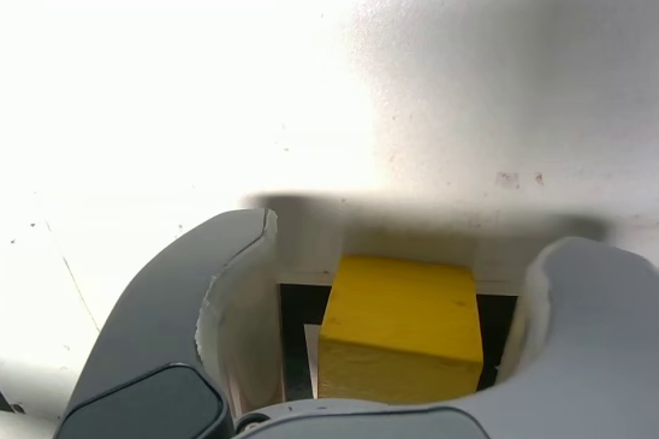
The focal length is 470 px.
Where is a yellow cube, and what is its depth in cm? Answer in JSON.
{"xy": [401, 326], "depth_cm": 12.2}
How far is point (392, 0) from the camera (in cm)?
11.0
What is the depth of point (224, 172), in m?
0.148
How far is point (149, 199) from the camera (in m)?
0.162
